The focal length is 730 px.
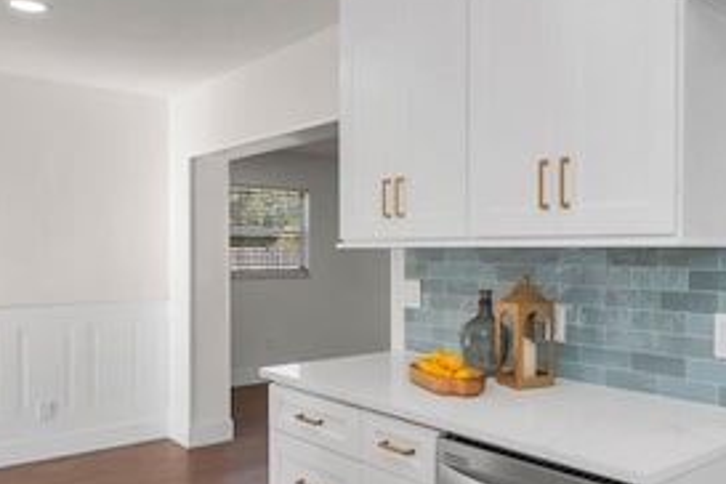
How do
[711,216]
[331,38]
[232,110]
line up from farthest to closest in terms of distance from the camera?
[232,110] → [331,38] → [711,216]

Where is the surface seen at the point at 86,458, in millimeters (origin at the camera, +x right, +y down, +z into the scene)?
(-1716, 1394, 4972)

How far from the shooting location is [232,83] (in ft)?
15.3

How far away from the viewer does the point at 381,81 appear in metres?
2.66

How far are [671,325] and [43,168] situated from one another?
4253 mm

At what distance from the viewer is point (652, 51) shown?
5.73ft

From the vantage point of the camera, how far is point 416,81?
8.19 feet

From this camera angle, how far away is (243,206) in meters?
7.43

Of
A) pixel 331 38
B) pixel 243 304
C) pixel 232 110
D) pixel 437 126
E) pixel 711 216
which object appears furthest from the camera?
pixel 243 304

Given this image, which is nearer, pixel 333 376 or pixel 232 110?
pixel 333 376

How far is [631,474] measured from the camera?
137 centimetres

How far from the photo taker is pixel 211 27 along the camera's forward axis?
3792 mm

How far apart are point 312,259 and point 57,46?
3.93m

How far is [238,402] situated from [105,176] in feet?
8.20

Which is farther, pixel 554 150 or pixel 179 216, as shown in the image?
pixel 179 216

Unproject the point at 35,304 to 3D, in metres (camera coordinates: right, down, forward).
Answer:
(-2.02, 0.41, 5.03)

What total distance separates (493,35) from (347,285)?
604 cm

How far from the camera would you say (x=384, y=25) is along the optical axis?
2.66 metres

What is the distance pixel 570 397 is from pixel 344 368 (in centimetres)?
95

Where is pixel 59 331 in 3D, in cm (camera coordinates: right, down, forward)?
(-190, 59, 509)

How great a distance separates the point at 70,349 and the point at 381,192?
3.24 m

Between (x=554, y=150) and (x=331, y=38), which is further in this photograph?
(x=331, y=38)

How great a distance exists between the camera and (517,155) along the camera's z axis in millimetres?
2106
